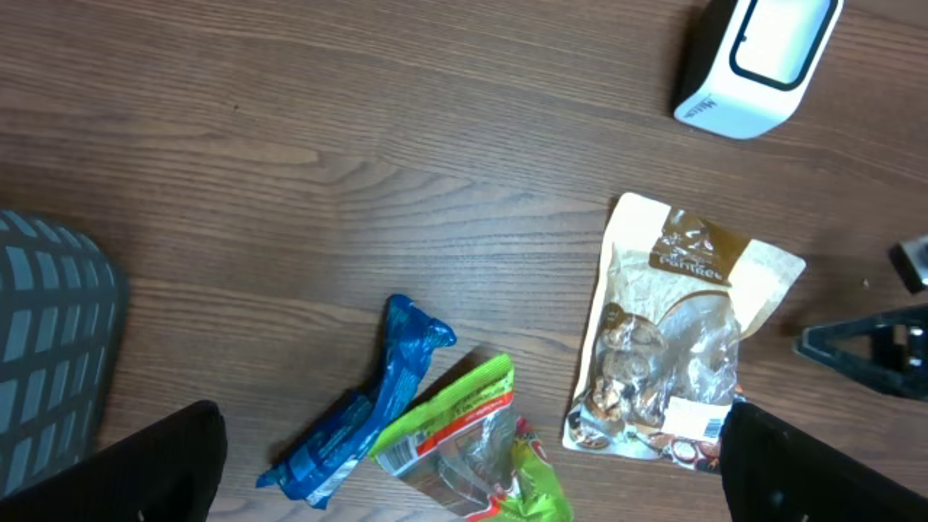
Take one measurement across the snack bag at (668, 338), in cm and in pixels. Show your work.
Real size ≈ 23.1 cm
Opposite edges: (623, 454), (714, 225)
Size in pixels = √((714 - 623)² + (454 - 225)²) = 246 px
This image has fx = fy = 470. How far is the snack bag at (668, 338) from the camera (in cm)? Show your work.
Depth = focal length · real size / size in pixels = 470 · 23.1 / 246 = 44.1 cm
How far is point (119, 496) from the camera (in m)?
0.07
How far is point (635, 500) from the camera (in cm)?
42.7
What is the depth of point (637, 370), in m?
0.43
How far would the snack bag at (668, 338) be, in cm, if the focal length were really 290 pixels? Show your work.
Depth = focal length · real size / size in pixels = 290 · 23.1 / 246 = 27.2 cm
